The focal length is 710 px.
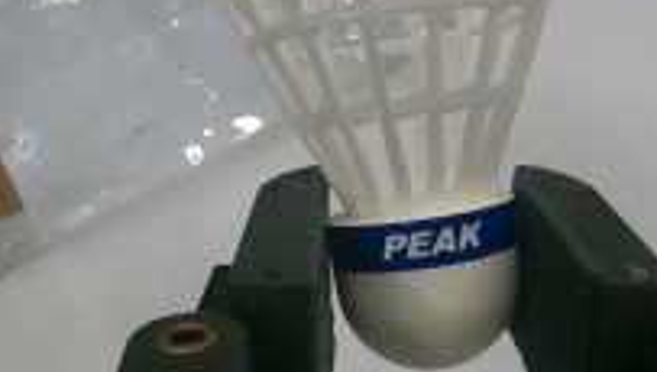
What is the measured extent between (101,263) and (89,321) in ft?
0.088

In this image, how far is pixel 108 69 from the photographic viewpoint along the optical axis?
0.367 metres

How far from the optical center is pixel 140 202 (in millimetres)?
311

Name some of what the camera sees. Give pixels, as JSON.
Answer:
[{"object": "white plastic shuttlecock", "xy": [422, 98]}]

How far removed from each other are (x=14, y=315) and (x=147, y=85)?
0.129m

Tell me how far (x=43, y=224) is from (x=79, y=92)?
81mm

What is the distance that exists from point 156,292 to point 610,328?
230mm

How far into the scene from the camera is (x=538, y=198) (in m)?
0.094

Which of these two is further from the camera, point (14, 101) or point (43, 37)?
point (43, 37)

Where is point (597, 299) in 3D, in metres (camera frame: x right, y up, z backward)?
(0.029, -0.012, -0.075)

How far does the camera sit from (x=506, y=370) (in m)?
0.241

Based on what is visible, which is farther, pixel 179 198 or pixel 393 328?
pixel 179 198

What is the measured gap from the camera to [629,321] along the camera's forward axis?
0.075m

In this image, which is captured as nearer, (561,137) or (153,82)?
(561,137)

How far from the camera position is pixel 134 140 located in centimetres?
33.3

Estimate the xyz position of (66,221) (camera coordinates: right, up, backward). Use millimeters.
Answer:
(-112, -16, -308)

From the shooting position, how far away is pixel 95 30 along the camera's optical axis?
1.276 ft

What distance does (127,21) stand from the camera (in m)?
0.390
